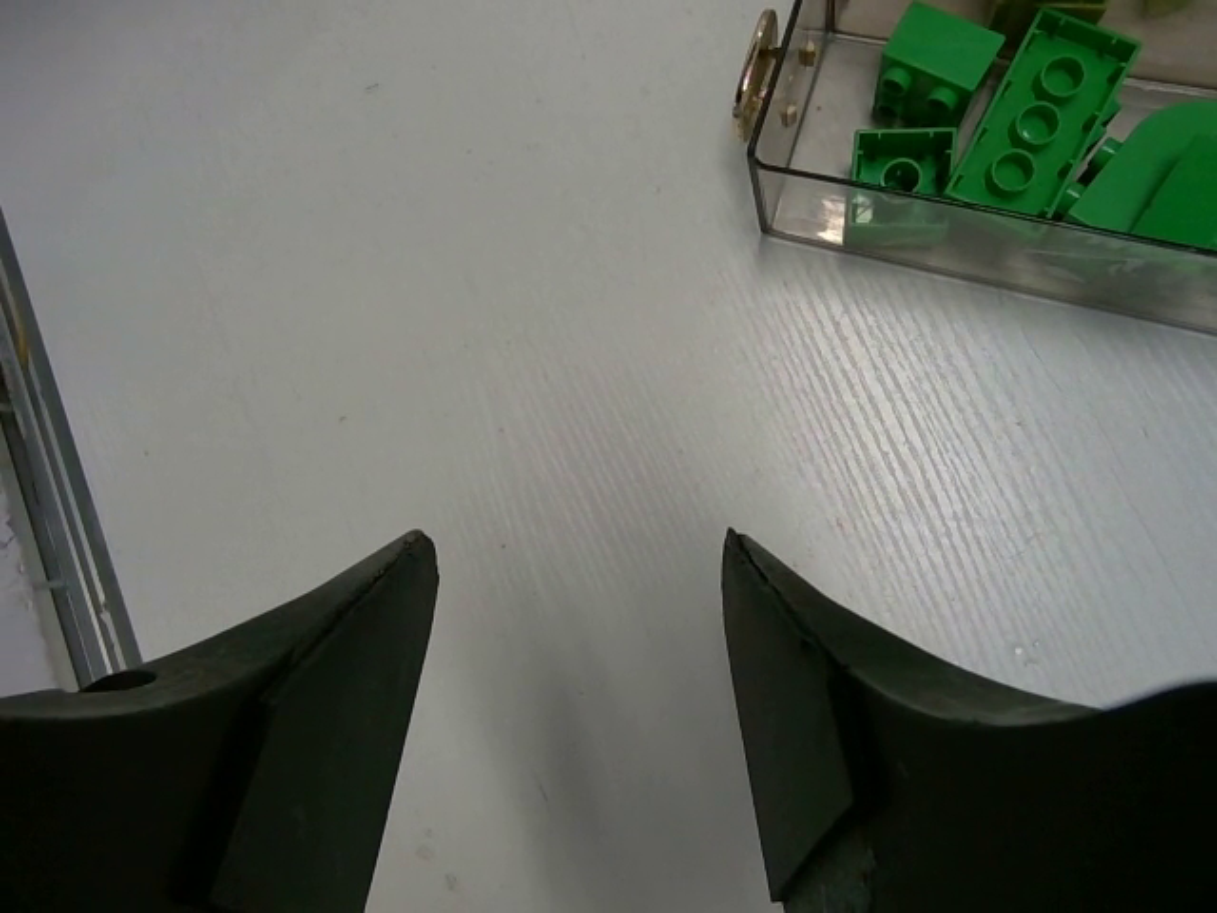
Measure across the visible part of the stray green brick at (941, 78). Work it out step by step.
Actual span ≈ 3.1 cm
Edge pixels: (885, 50), (973, 94)
Span in pixels = √((973 - 885)² + (94 - 50)²) = 98 px
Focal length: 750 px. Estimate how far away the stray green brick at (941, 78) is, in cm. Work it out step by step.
Distance = focal length · actual span / span in pixels = 750 · 3.1 / 98 = 23.7 cm
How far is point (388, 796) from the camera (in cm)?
12.0
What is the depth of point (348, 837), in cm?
10.1
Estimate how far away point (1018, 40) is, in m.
0.241
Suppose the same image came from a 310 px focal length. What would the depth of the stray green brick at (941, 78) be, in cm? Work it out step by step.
Distance = focal length · actual span / span in pixels = 310 · 3.1 / 98 = 9.8 cm
